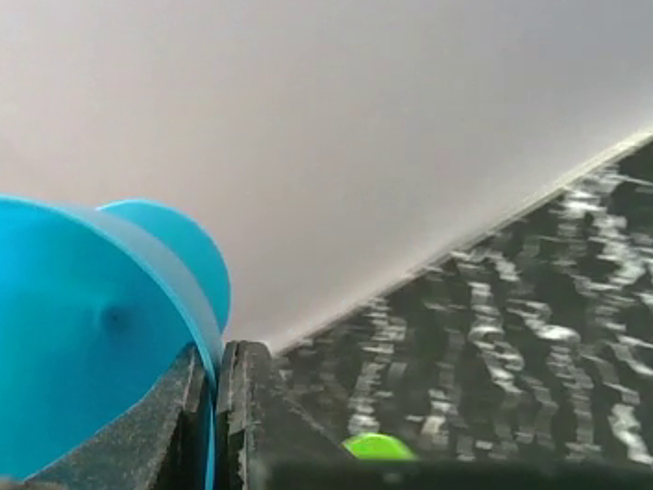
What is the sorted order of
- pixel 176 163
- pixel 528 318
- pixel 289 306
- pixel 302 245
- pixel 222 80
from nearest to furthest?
pixel 528 318 → pixel 222 80 → pixel 176 163 → pixel 302 245 → pixel 289 306

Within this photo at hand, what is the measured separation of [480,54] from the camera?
0.740 meters

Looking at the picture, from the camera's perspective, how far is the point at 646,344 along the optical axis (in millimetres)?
612

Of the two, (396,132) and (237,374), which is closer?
(237,374)

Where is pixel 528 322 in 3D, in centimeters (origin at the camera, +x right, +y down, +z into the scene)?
(18.9, 7.4, 70.7)

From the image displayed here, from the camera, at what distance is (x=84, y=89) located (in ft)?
2.498

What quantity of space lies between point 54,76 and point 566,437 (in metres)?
0.604

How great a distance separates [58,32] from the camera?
72.3 cm

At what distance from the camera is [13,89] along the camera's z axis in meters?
0.758

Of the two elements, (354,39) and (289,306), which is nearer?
(354,39)

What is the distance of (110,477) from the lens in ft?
0.246

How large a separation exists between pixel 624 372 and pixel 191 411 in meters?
0.577

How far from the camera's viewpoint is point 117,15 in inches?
28.13

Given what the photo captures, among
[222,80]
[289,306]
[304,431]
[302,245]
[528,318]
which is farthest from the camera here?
[289,306]

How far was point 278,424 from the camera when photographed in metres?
0.094

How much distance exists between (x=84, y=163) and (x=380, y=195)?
13.36 inches

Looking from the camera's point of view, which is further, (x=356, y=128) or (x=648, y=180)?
(x=356, y=128)

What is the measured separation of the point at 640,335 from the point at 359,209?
0.339 m

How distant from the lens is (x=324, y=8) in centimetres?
71.1

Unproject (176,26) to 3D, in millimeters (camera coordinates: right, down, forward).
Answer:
(-150, -217, 722)

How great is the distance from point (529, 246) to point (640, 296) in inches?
5.72

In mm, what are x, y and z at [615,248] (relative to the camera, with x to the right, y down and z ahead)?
(264, 4, 697)

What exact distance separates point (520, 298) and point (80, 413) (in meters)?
0.608
